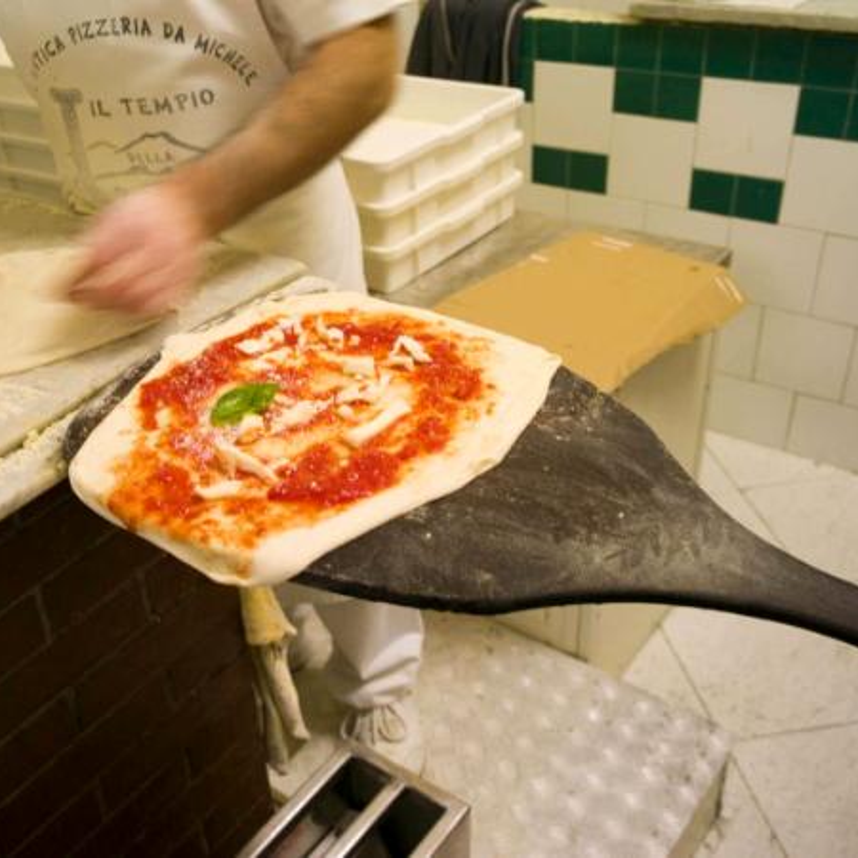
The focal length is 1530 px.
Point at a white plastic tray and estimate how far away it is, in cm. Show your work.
Pixel: (428, 136)
Edge pixels: (349, 180), (519, 90)
Apparent size = sqrt((519 - 349)**2 + (180 - 90)**2) = 192 px
Physical size ~ 34.0 cm
Depth = focal length * physical size / apparent size = 1530 * 34.0 / 192 = 270.9 cm
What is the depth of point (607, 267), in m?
2.647
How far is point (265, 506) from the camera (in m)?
1.620
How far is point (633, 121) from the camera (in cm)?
311.9
